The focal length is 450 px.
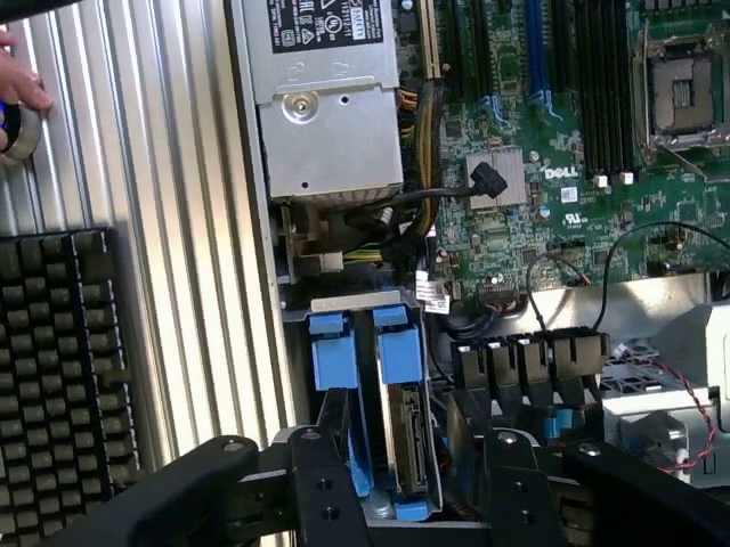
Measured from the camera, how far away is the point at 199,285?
38.3 centimetres

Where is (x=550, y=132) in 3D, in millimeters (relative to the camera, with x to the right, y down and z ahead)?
(148, -116, 356)

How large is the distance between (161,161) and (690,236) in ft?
1.449

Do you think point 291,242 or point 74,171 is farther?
point 74,171

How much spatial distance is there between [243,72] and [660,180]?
1.106 ft

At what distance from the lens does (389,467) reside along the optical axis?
24.5 cm

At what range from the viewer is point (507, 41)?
0.348m

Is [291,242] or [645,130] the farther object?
[645,130]

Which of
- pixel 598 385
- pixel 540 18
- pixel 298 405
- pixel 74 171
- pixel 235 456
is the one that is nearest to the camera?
pixel 235 456

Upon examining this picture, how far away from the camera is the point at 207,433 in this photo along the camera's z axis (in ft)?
1.300

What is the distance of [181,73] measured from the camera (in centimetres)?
36.8

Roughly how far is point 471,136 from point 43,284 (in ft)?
1.165

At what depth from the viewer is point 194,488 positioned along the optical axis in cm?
8.6

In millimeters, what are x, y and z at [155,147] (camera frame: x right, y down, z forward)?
(-174, -109, 371)

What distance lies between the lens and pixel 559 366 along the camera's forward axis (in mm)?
296

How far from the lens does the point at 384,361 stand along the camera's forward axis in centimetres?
22.9

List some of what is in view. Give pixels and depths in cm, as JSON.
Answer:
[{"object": "disk", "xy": [402, 416], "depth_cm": 23.7}]

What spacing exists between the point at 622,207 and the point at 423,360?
24.4 centimetres
